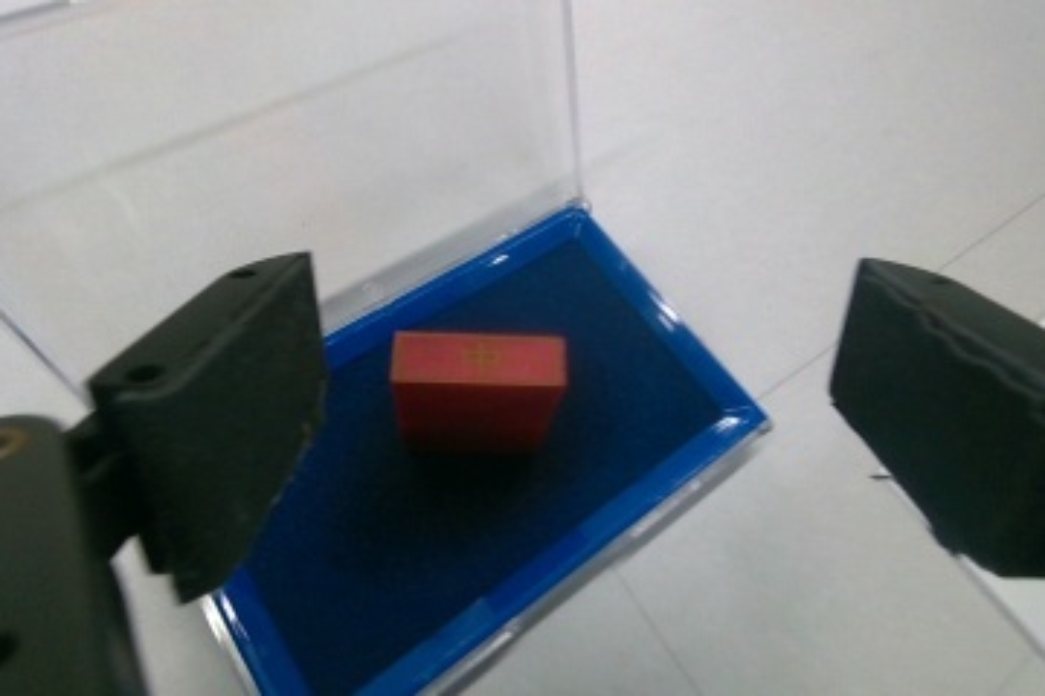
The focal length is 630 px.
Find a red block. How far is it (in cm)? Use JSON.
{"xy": [480, 384], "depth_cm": 12.0}
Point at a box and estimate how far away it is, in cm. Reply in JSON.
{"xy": [172, 137], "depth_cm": 20.4}
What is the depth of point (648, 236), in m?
0.208
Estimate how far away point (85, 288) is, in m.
0.177
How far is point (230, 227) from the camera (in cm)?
19.2
